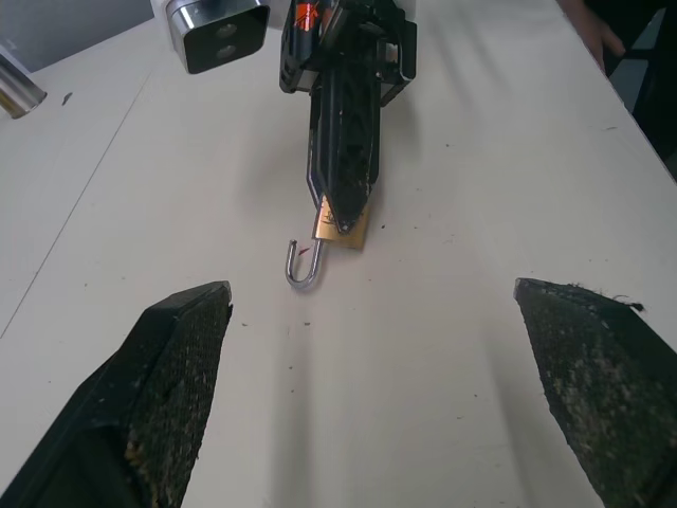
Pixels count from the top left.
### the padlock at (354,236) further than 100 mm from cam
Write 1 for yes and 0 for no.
1

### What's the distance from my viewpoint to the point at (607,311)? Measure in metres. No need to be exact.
The depth is 0.07 m.

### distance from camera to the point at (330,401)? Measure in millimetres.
The camera is 154 mm from the point at (330,401).

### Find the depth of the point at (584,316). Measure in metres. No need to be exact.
Maybe 0.07 m.

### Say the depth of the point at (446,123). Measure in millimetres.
About 217 mm from the camera.

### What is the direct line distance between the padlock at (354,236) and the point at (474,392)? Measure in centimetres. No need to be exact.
Close to 8 cm.

